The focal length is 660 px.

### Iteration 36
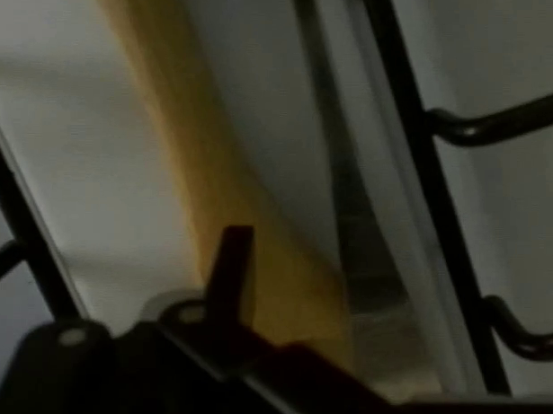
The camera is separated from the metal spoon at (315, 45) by 0.170 m.
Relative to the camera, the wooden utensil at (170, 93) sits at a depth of 0.163 m.
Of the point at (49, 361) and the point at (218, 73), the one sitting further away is the point at (218, 73).
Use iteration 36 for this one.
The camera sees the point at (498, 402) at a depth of 0.096 m.

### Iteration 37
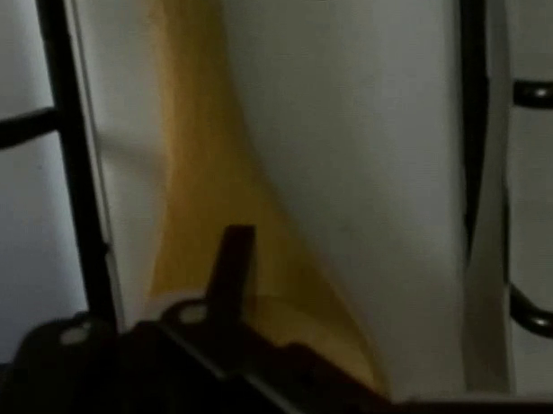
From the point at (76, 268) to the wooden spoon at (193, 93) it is 0.073 m.

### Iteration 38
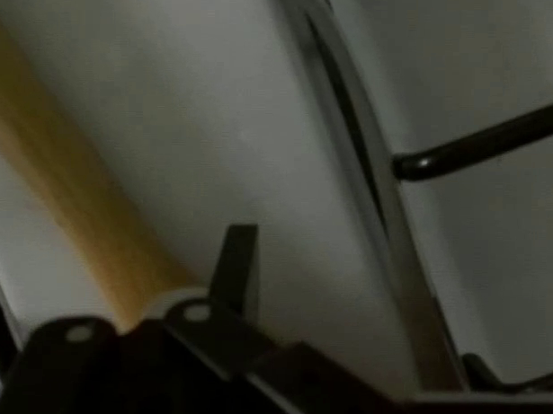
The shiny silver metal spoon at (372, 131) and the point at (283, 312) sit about 0.055 m from each other.
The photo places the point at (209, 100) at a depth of 0.174 m.
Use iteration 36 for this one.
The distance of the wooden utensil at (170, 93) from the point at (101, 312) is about 0.069 m.
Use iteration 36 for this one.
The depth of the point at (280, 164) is 0.180 m.
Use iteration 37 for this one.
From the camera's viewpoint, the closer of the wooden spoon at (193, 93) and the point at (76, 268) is the wooden spoon at (193, 93).
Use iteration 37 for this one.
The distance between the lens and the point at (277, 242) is 0.178 m.
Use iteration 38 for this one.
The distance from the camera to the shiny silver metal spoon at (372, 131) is 0.178 m.
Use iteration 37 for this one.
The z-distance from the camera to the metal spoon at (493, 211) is 0.191 m.
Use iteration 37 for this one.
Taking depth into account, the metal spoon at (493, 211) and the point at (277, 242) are 0.065 m apart.
